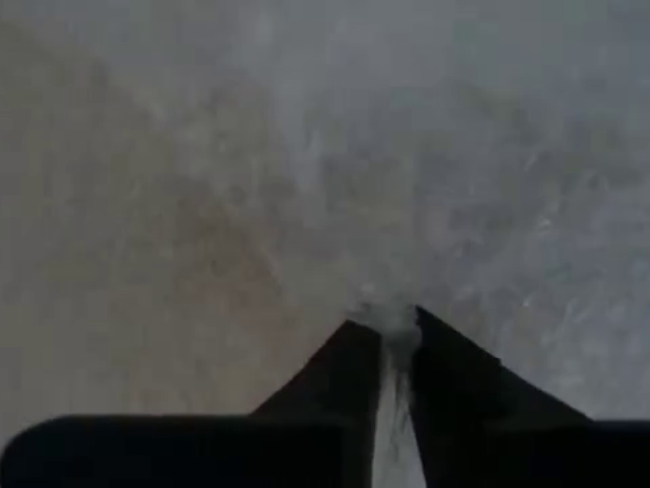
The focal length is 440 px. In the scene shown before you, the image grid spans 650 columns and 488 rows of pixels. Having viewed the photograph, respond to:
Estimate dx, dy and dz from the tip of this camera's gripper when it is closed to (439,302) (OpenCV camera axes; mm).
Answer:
(14, -3, 7)

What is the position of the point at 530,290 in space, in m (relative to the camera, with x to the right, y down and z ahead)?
(0.054, 0.012, 0.112)

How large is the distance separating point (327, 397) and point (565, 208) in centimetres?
8.0

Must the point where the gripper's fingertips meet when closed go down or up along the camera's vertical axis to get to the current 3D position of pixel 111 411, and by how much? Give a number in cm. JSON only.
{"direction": "down", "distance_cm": 3.1}

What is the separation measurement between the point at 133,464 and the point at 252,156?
0.083 metres

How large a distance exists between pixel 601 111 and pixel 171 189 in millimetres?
105

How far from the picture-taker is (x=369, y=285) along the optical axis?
11.5cm

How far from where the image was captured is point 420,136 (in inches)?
4.08

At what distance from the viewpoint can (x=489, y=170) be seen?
0.104 meters

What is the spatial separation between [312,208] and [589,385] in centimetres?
9.1

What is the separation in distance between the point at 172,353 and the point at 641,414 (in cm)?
13.3

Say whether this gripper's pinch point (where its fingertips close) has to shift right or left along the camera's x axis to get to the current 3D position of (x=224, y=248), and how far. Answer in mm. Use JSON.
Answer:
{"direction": "left", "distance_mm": 43}

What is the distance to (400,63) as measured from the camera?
9.9 centimetres

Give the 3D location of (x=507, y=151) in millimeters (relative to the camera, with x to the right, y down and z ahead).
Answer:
(43, -22, 102)

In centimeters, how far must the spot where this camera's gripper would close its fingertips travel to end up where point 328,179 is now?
3.8

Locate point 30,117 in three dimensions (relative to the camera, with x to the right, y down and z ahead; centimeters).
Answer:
(-7.1, -3.1, 10.9)

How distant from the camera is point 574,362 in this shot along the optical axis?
0.379 ft

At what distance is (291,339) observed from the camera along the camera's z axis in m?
0.122

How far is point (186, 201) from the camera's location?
0.113 meters

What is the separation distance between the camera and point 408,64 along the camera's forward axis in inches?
3.90

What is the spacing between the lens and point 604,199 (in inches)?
4.06

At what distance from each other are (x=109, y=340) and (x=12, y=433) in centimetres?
4.8
